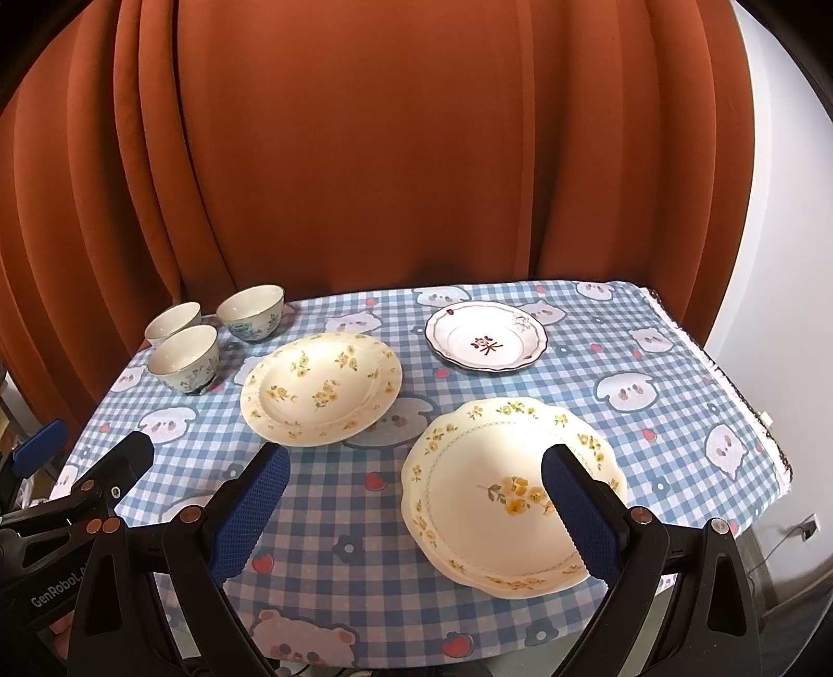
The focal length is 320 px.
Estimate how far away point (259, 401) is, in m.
0.351
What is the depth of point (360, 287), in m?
0.619
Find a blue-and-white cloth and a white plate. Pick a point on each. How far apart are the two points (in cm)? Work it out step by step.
Blue-and-white cloth: at (337, 584), depth ≈ 21.8 cm
White plate: at (475, 335), depth ≈ 48.7 cm
Offset across the image ≈ 27.8 cm
Depth offset = 48.7 - 21.8 = 26.9 cm
Distance = sqrt(offset across the image^2 + depth offset^2) = sqrt(27.8^2 + 26.9^2) = 38.7 cm
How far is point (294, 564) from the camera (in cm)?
23.0
